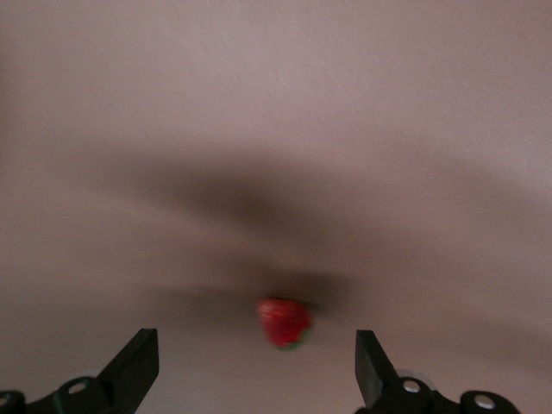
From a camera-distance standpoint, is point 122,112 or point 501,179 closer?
point 122,112

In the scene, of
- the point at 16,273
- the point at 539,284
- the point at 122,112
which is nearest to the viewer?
the point at 122,112

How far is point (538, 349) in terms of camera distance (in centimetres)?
24.6

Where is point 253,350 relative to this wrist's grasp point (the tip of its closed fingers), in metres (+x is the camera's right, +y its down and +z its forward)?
(-0.008, 0.036, 0.071)

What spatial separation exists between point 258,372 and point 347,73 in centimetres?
20.8

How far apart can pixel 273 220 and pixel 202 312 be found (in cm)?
8.0

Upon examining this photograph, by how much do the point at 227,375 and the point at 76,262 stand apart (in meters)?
0.129

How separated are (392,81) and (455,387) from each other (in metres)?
0.230

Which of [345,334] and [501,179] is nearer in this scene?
[501,179]

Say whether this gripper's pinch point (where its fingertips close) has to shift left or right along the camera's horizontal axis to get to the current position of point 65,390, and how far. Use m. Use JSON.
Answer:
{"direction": "left", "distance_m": 0.055}

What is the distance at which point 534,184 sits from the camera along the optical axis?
0.214 meters

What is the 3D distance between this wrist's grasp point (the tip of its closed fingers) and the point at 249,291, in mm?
60

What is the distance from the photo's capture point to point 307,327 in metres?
0.213

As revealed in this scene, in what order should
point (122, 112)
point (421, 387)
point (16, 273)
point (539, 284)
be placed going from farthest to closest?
point (539, 284)
point (16, 273)
point (122, 112)
point (421, 387)

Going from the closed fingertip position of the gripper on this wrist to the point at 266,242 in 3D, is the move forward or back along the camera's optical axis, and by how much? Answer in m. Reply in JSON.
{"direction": "forward", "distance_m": 0.050}

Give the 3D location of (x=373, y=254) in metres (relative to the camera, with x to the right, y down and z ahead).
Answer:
(0.063, 0.029, 0.221)

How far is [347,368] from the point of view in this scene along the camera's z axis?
9.60 inches

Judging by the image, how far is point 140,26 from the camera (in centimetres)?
17.7

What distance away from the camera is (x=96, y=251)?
20.9 centimetres

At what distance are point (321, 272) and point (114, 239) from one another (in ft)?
0.438

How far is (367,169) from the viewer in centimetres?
20.5

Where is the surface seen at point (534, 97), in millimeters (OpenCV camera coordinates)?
(153, -68, 199)

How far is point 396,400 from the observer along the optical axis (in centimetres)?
9.7

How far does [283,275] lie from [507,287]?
0.519 feet

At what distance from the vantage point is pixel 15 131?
188 mm

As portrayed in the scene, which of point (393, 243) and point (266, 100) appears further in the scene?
point (393, 243)

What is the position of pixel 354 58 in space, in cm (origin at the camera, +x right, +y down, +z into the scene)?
(4.3, -8.6, 18.8)
